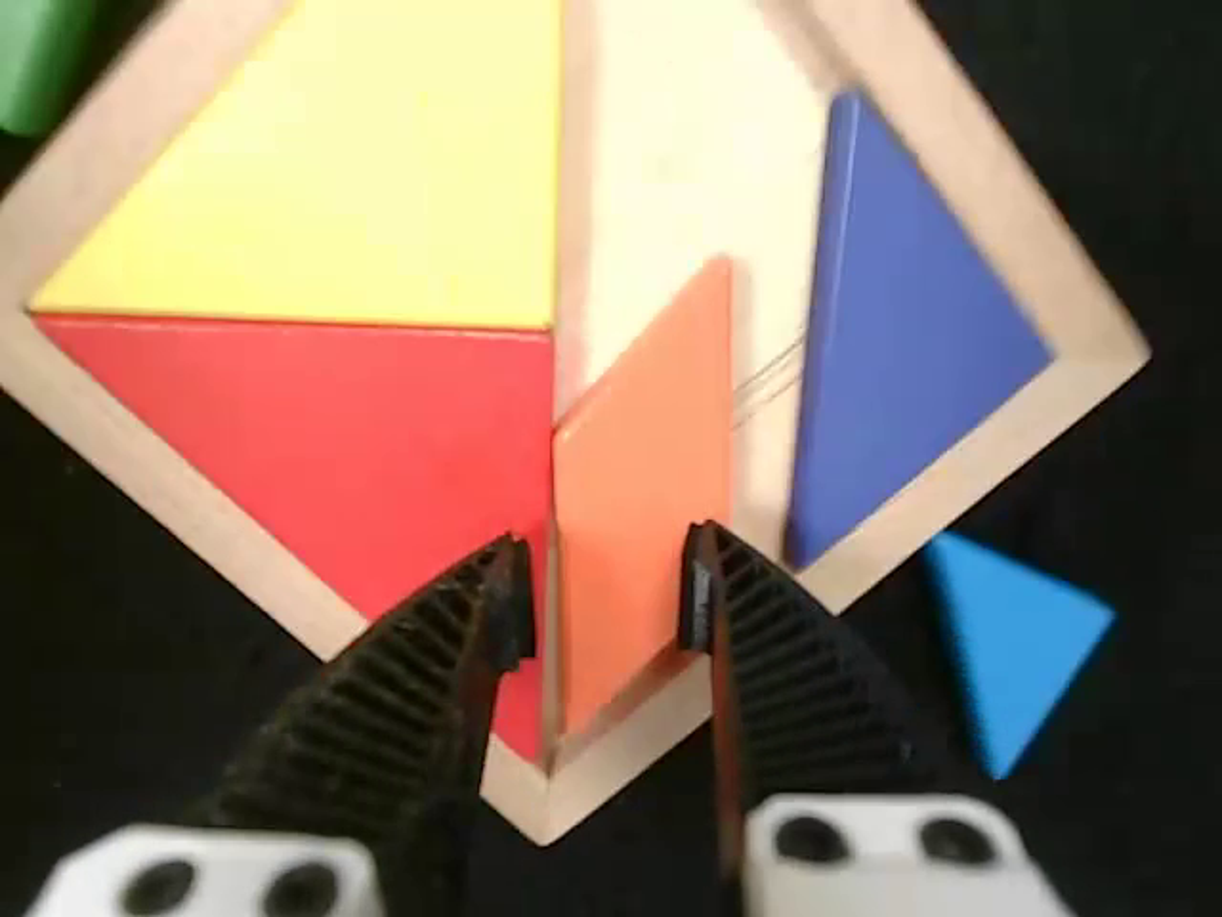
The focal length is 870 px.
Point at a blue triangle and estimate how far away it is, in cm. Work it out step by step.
Position in the image: (923, 342)
Edge pixels: (809, 327), (1049, 351)
Span in the image = √((1049 - 809)² + (351 - 327)²) = 241 px
Physical span ≈ 3.7 cm
Distance = focal length × physical span / span in the image = 870 × 3.7 / 241 = 13.4 cm
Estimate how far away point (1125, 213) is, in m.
0.128
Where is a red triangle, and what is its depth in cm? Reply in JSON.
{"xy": [384, 449], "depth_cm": 12.8}
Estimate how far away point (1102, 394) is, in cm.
13.3
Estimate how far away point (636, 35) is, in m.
0.115
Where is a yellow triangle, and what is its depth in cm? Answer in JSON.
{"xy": [367, 172], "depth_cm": 11.7}
